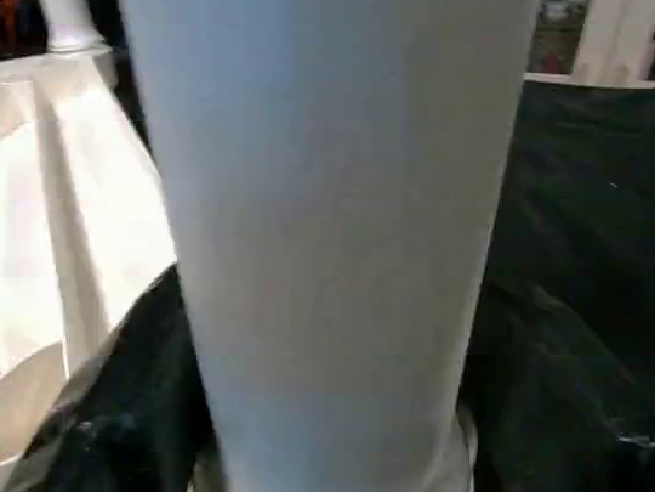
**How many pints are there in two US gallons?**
16 pints

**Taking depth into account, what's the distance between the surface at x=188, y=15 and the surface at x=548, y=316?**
2.6 in.

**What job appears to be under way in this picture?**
Unclear from this view

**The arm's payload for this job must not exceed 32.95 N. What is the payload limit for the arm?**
32.95 N

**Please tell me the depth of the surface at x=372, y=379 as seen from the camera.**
2.5 in.

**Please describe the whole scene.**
A smooth, pale grey, column-like object fills the middle of the view and narrows toward the bottom. Dark, shiny, wrinkled material that looks like plastic sheeting lies on both sides of it. A brightly lit white structure stands on the left, and there are pale frame-like parts at the top right.

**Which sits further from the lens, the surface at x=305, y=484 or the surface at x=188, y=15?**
The surface at x=305, y=484.

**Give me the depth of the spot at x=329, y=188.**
2.0 in.

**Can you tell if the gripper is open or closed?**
No, the gripper's jaws can't be made out clearly enough to tell.

